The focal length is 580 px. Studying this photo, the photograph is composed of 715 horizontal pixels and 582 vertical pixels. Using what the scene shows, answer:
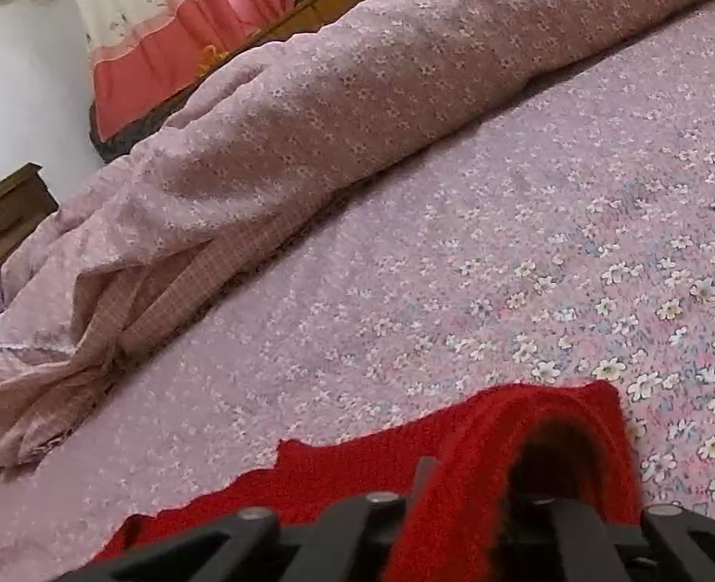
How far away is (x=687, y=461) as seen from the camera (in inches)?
5.73

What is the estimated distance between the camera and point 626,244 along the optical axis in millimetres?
248

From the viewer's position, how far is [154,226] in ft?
1.898

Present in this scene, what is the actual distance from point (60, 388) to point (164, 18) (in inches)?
88.19

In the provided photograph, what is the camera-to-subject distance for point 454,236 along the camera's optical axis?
377mm

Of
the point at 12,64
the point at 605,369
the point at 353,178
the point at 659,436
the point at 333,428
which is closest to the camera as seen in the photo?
the point at 659,436

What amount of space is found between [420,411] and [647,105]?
26.0cm

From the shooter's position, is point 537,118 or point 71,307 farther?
point 71,307

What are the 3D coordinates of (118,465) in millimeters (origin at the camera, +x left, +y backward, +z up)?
(213, -464, -146)

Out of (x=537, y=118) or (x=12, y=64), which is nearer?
(x=537, y=118)

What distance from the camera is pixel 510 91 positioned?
0.507m

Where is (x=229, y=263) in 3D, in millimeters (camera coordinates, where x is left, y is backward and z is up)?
(133, -594, 29)

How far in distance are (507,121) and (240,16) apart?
224.0 cm

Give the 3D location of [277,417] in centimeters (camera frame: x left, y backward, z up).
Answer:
(4.9, -34.6, -7.5)

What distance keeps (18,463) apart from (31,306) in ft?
0.783

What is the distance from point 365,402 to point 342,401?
20 millimetres

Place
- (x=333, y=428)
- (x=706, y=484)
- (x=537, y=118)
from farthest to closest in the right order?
(x=537, y=118), (x=333, y=428), (x=706, y=484)

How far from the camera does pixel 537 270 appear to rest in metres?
0.284

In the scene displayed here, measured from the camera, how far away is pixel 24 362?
67.0cm

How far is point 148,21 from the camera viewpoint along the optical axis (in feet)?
7.793

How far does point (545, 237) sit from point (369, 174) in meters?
0.319

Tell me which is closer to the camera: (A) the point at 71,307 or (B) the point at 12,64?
(A) the point at 71,307

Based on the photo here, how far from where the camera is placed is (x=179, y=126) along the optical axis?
1112 millimetres
